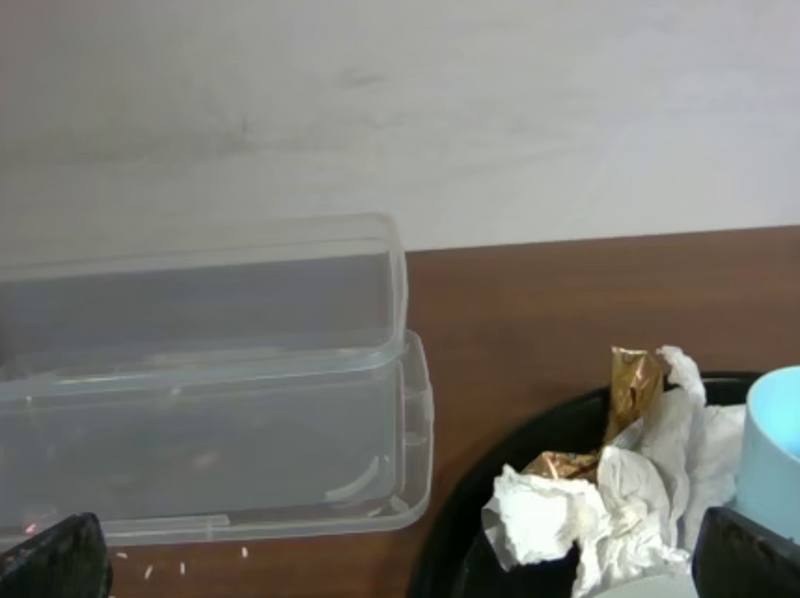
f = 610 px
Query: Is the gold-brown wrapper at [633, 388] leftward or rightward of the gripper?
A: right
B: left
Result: A: right
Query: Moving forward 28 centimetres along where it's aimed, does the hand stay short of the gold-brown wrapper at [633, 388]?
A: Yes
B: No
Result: B: No
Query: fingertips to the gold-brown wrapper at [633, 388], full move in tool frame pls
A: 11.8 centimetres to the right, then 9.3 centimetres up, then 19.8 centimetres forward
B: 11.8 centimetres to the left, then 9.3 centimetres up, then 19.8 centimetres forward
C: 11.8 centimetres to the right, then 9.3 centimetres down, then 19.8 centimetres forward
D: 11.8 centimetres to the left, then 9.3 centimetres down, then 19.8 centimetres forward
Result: C: 11.8 centimetres to the right, then 9.3 centimetres down, then 19.8 centimetres forward
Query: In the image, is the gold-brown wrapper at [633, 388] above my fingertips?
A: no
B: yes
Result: B: yes
